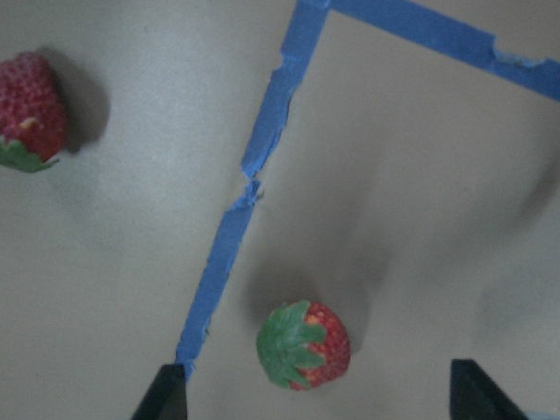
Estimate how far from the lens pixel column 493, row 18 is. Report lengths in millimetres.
126 mm
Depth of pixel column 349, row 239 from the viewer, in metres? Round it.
0.16 m
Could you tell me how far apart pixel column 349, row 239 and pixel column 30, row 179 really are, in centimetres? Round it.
12 cm
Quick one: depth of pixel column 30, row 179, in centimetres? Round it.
16 cm
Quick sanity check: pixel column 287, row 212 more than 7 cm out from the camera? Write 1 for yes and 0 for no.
1
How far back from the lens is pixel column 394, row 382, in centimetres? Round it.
18 cm
